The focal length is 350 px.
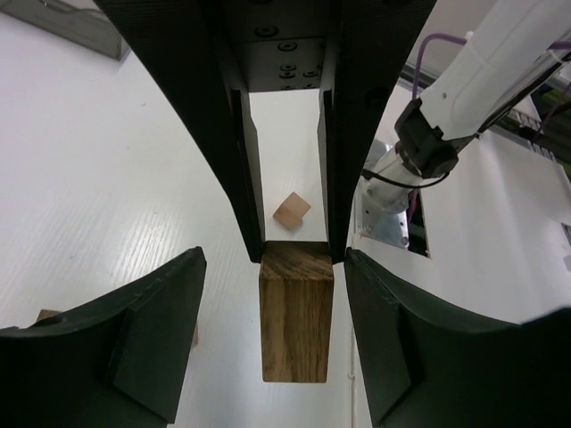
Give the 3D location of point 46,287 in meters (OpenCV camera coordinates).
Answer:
(-0.215, 0.065, 0.308)

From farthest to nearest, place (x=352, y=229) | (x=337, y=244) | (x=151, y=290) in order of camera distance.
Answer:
(x=352, y=229) > (x=337, y=244) > (x=151, y=290)

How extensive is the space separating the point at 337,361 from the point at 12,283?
321mm

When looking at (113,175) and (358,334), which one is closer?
(358,334)

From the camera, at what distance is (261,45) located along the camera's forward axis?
11.1 cm

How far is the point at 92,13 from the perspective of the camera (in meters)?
0.481

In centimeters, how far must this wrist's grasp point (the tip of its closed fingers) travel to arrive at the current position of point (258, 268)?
25.7

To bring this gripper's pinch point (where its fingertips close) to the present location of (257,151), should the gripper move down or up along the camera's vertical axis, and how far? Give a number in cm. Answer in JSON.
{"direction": "up", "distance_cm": 4.4}

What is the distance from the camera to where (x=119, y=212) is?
368mm

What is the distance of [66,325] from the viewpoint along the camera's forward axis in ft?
0.231

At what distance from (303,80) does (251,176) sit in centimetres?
4.8

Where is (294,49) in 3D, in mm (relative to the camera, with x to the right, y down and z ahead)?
(2, -55, 115)

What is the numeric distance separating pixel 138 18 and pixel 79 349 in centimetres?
7.2

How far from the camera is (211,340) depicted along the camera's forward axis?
1.120 ft

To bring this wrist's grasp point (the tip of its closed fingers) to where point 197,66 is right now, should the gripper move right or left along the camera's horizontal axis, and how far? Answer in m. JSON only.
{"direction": "left", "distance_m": 0.017}

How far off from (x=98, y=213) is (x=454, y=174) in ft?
1.959

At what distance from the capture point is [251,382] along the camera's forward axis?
33.7cm

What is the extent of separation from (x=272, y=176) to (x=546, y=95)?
0.973 m

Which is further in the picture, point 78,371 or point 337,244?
point 337,244

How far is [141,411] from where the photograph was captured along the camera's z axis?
0.287 feet

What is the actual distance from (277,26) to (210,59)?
26 mm

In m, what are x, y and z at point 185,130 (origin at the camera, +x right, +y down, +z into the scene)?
(-0.136, -0.110, 0.457)

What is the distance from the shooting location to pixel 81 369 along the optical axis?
6.2 cm

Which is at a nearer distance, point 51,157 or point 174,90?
point 174,90

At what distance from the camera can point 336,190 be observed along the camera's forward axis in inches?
5.14

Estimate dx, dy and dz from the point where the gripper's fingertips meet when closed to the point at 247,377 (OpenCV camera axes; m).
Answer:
(-0.033, 0.140, 0.189)

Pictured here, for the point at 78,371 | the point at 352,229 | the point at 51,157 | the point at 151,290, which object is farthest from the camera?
the point at 352,229
